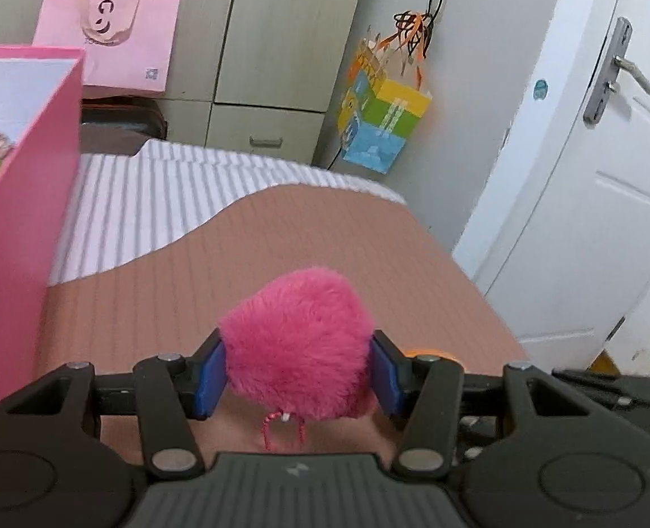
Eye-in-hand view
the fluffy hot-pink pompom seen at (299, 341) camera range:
6 in
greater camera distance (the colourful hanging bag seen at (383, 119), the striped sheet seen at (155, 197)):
the colourful hanging bag
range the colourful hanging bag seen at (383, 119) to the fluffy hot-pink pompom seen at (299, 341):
28 in
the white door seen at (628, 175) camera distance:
30 in
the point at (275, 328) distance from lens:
6 in
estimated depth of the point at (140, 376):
4 in
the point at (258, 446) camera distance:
7 in
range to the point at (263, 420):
8 in
